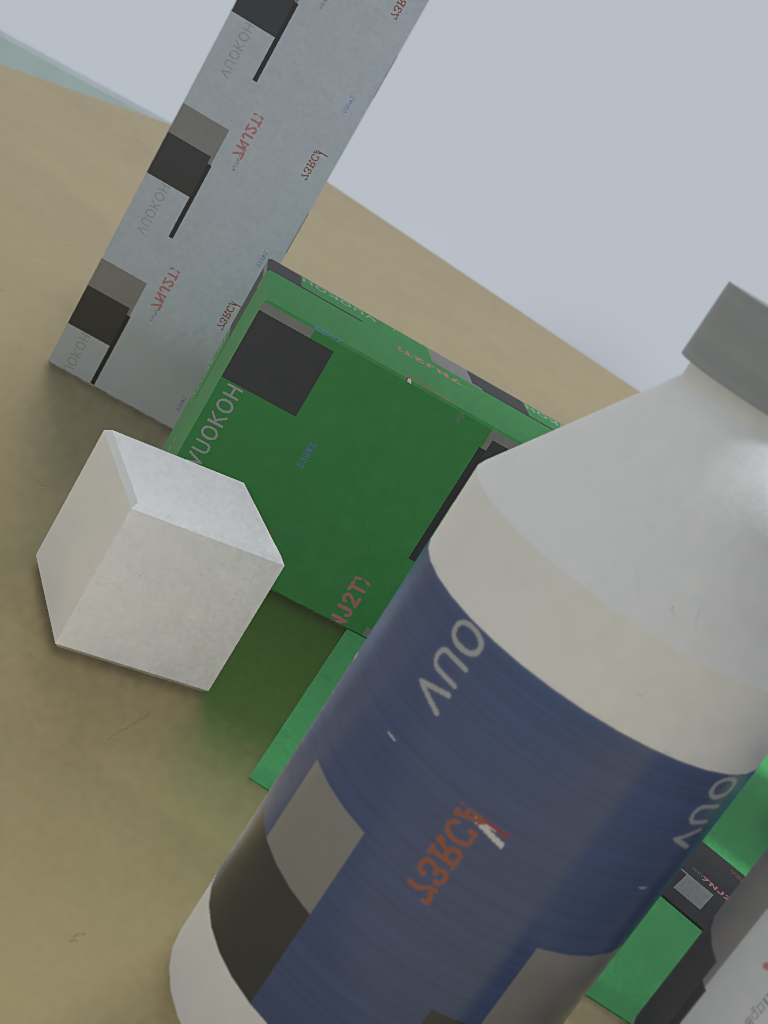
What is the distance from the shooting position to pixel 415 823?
0.212 meters

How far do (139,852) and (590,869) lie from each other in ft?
0.333

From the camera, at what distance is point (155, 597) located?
1.067ft

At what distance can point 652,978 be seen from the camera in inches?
13.40

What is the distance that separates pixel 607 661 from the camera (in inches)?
7.85

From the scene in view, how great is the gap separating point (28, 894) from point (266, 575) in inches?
4.22

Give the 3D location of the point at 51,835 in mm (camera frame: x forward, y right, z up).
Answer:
(263, -62, -61)

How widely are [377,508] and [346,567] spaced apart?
2.1 cm

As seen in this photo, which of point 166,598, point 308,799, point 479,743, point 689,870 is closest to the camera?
point 479,743

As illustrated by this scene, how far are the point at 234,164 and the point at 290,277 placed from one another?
0.059 metres

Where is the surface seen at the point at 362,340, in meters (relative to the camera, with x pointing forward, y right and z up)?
(0.414, -0.006, 0.051)

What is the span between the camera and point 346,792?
0.220 metres

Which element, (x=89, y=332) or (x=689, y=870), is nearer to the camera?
(x=689, y=870)

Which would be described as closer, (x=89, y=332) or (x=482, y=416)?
(x=482, y=416)

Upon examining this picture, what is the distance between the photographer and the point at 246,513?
345mm

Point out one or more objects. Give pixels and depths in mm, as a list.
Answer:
- block (155, 563): 321 mm

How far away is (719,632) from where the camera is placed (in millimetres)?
200

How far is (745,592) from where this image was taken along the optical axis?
0.665 feet
